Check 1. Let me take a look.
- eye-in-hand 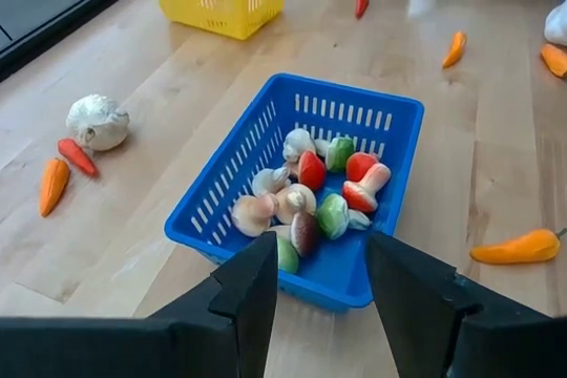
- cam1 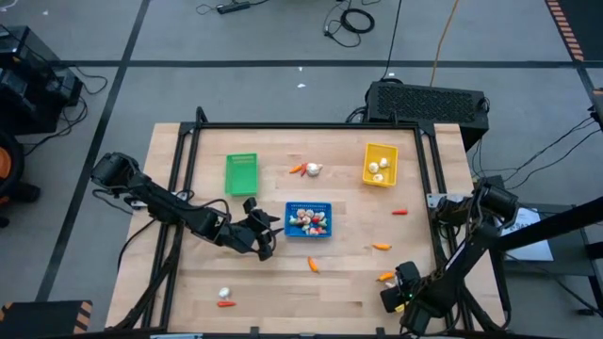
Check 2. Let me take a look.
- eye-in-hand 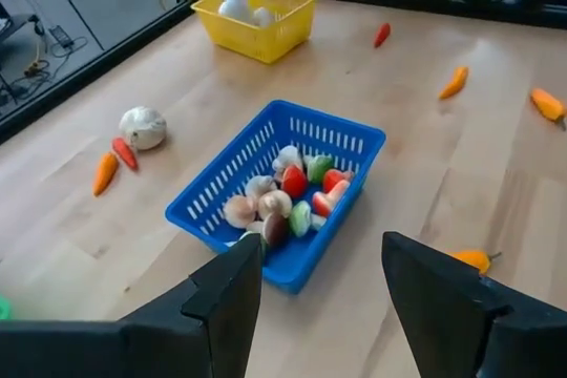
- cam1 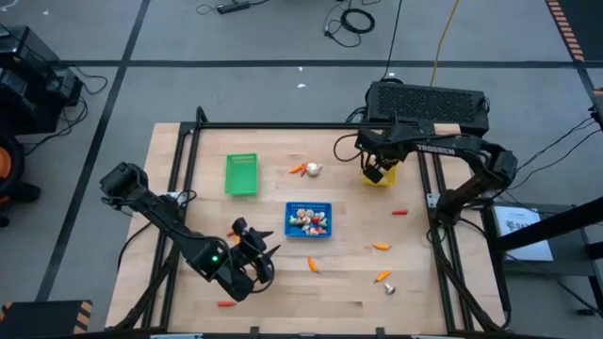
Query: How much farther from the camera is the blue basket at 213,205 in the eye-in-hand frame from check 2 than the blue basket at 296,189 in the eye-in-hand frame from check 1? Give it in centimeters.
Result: 5.5 cm
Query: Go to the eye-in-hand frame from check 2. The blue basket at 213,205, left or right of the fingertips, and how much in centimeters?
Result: left 7.4 cm
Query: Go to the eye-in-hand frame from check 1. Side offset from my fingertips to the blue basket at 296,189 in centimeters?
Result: left 0.5 cm
